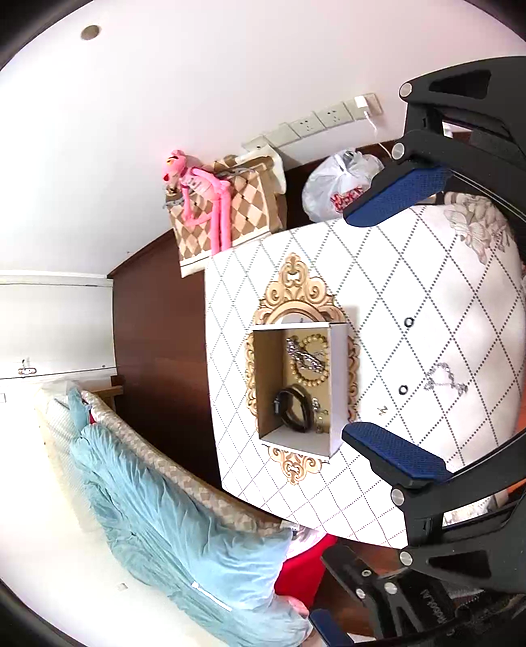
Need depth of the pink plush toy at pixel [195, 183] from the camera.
About 706 mm
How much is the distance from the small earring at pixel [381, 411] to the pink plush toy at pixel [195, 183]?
About 821 mm
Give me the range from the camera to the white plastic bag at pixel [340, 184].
About 604 mm
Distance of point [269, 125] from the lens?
About 554 mm
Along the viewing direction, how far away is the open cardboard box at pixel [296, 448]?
About 325 mm
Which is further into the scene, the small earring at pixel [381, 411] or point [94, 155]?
Point [94, 155]
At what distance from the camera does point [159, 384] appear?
About 1535 mm
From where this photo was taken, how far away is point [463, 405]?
About 250 mm
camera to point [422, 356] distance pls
About 287 mm
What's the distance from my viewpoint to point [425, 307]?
About 283 mm
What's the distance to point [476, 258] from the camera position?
About 236 mm
